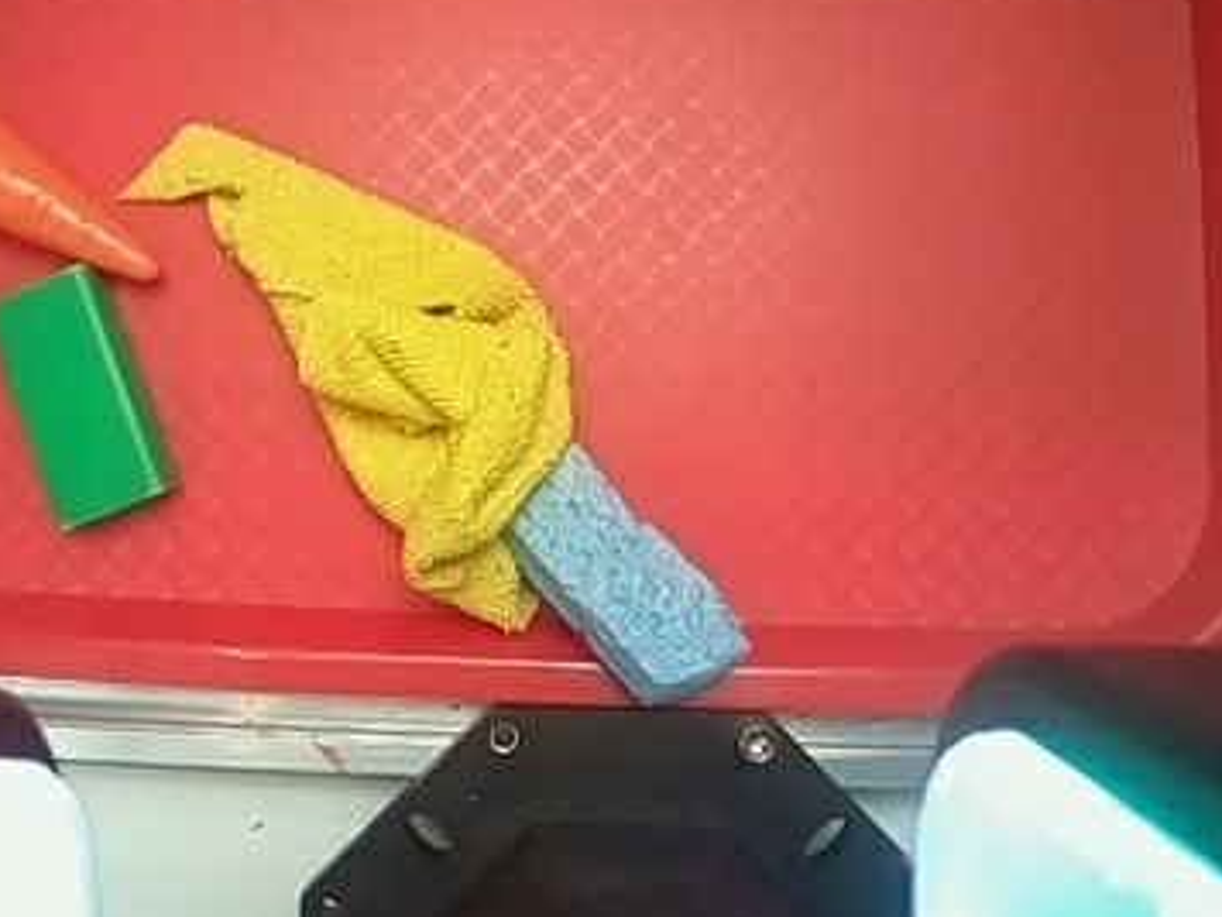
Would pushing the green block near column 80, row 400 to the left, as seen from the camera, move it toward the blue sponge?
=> No
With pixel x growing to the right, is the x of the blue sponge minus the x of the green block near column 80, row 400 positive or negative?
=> Positive
